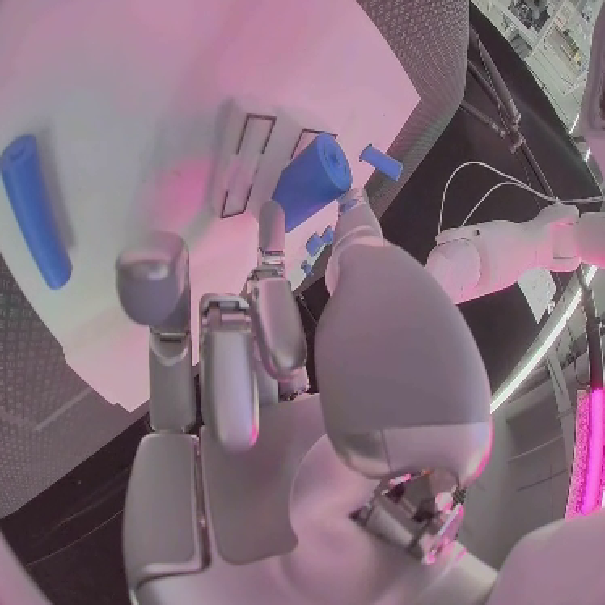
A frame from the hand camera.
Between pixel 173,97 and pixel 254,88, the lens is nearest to pixel 173,97.
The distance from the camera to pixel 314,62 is 90 millimetres.
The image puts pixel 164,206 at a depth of 94 millimetres.
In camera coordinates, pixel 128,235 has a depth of 87 millimetres.
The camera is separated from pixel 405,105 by 202 millimetres.
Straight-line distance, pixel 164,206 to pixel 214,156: 33 millimetres.
